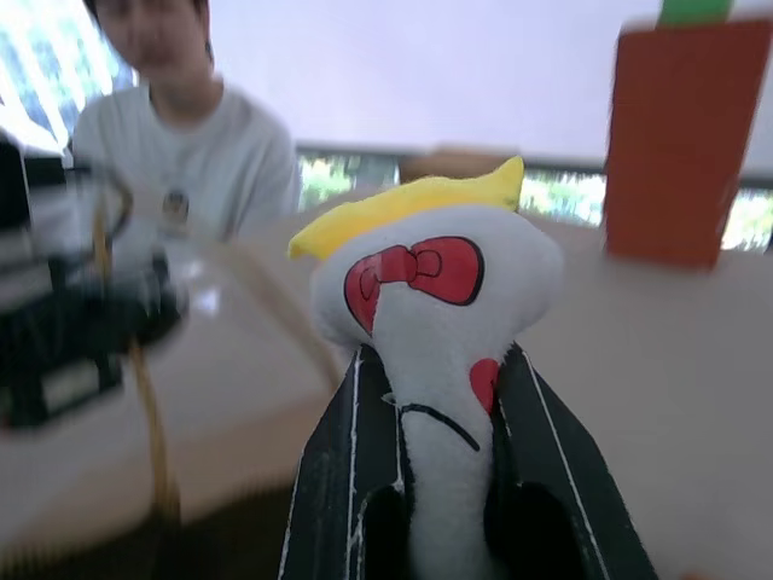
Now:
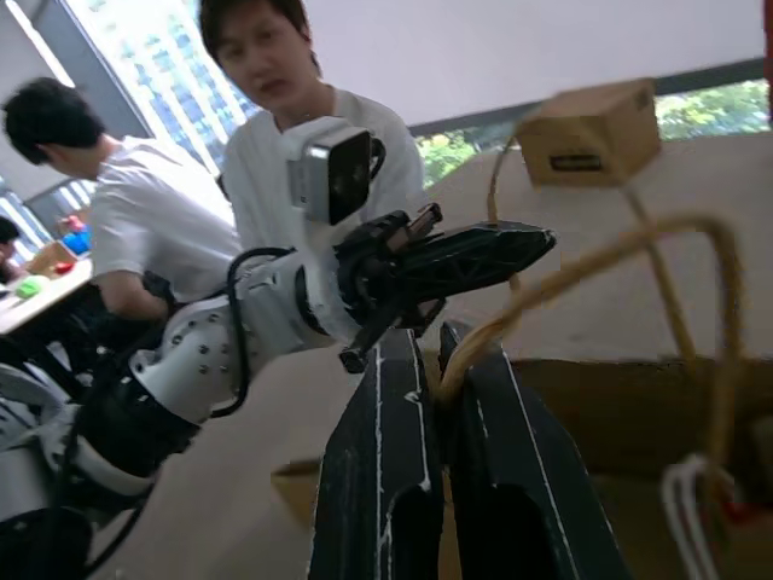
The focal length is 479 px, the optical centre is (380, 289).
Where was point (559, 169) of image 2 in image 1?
hidden
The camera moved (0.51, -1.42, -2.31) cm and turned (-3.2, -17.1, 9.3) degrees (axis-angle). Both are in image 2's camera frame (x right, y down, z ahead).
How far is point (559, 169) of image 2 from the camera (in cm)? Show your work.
Same point in image 1: hidden, so can't triangulate
Depth ≈ 64.4 cm
